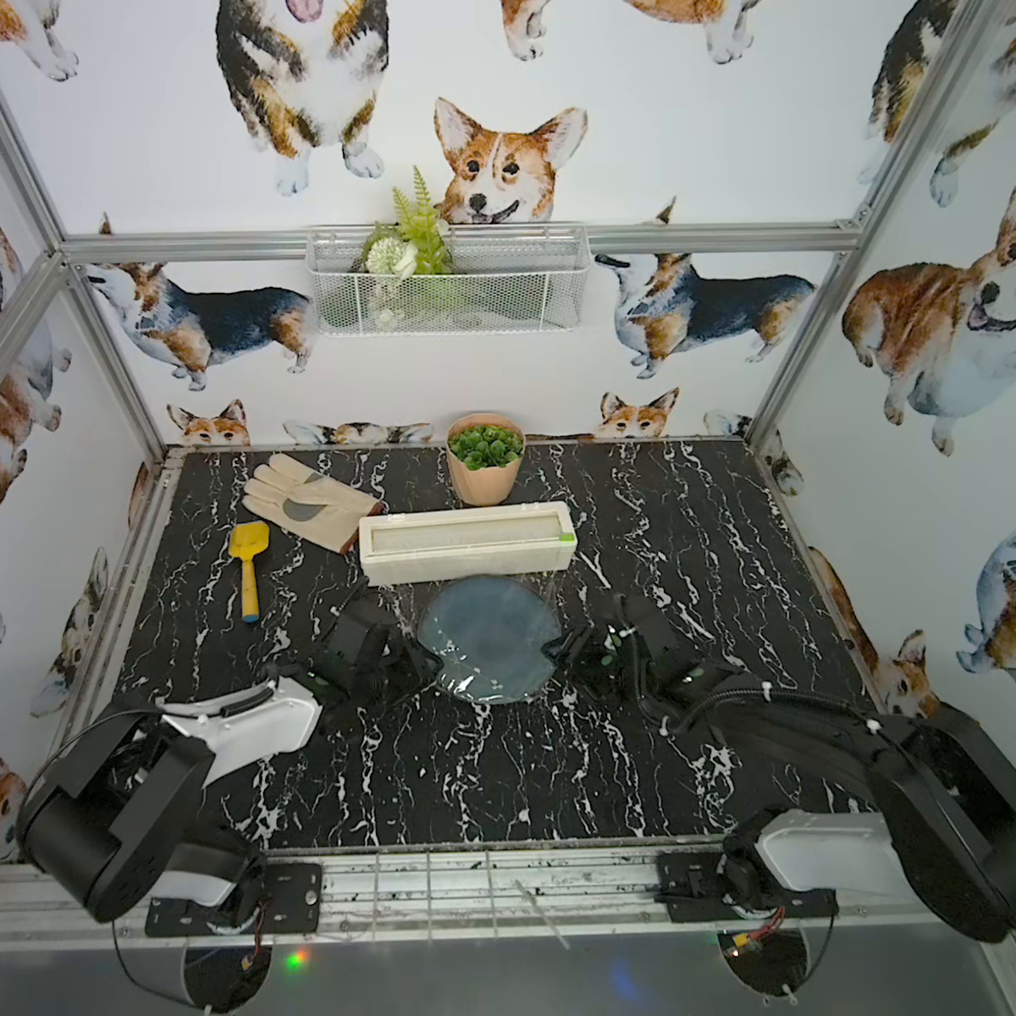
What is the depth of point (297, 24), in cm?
75.6
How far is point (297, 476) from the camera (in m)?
1.181
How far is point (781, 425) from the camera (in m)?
1.226
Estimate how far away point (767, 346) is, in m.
1.121
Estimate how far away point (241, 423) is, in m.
1.236
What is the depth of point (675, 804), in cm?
82.4
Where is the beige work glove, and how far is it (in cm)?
(320, 510), 113.4 cm
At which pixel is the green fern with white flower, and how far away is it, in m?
(411, 250), 0.830 m
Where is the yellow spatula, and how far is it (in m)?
(247, 539), 1.079 m
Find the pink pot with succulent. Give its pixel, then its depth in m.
(486, 450), 1.038 m
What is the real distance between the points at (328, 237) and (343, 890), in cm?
87.3
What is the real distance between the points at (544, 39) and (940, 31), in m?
0.484
